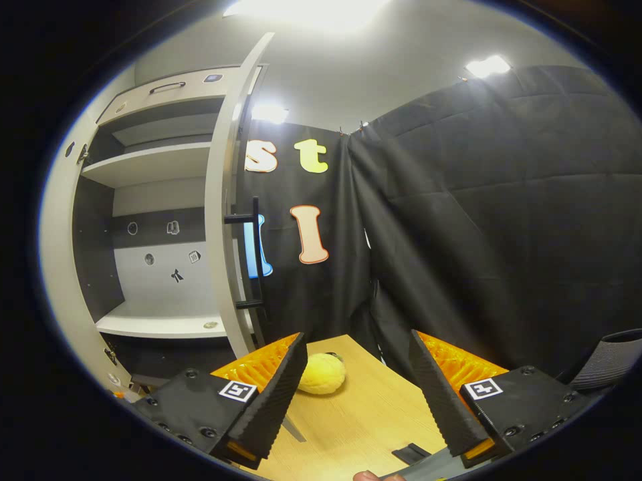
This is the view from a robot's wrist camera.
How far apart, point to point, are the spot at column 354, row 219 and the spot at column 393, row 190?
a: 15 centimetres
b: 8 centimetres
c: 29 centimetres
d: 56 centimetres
c: 29 centimetres
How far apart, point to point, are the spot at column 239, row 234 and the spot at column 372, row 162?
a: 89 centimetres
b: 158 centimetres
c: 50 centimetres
a: 89 centimetres
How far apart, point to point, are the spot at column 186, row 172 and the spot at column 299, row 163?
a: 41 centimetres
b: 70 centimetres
b: 70 centimetres
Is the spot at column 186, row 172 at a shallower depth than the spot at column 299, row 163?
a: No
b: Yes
b: Yes
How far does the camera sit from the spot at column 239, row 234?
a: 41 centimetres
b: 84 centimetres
a: 41 centimetres
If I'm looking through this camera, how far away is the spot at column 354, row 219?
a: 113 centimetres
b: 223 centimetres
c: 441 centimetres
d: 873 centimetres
a: 113 centimetres
